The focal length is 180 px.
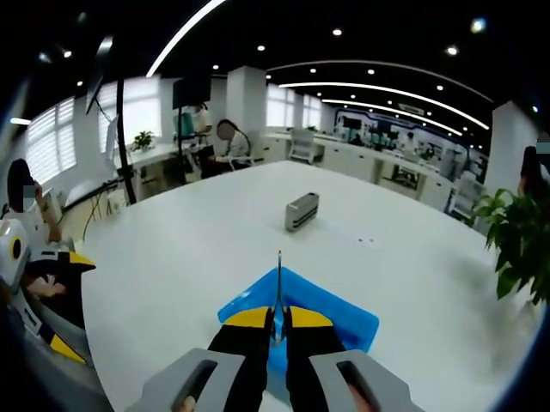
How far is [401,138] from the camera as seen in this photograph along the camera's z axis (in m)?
3.948

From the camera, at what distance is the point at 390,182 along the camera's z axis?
3829 millimetres

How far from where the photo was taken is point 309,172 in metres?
0.917

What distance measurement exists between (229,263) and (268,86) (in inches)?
229.74

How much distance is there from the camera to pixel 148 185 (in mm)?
2816

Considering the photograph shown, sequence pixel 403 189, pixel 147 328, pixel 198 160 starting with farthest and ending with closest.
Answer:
pixel 403 189
pixel 198 160
pixel 147 328

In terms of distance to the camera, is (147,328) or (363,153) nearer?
(147,328)

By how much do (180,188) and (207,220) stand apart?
1.065ft

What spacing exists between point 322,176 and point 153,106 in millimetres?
4313

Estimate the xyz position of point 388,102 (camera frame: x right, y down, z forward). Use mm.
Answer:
(3488, -3705, 4042)

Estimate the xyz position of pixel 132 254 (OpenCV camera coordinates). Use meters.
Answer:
(-0.335, 0.080, 0.318)

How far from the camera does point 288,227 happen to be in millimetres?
437

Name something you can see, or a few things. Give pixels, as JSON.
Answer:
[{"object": "tweezers", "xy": [278, 279]}]

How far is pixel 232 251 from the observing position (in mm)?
365

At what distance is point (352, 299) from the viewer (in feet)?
0.886

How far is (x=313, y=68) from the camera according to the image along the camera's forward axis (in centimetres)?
316.6

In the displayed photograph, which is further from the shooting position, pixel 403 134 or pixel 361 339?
pixel 403 134

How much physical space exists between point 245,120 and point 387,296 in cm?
425.0
